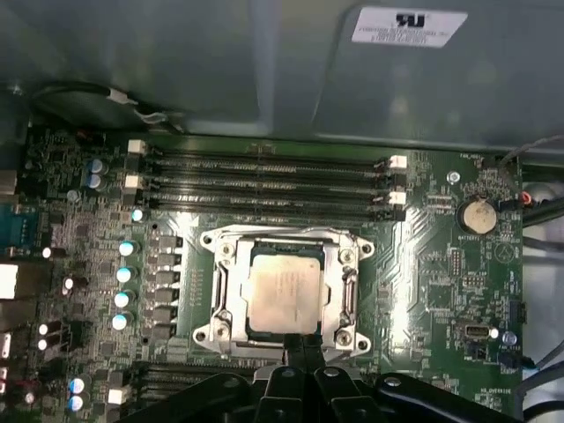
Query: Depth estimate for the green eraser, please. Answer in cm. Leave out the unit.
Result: Not in frame.
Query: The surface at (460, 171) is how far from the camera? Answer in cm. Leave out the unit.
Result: 21.4
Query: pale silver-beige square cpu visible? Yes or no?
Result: Yes.
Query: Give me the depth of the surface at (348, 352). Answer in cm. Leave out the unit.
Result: 19.9
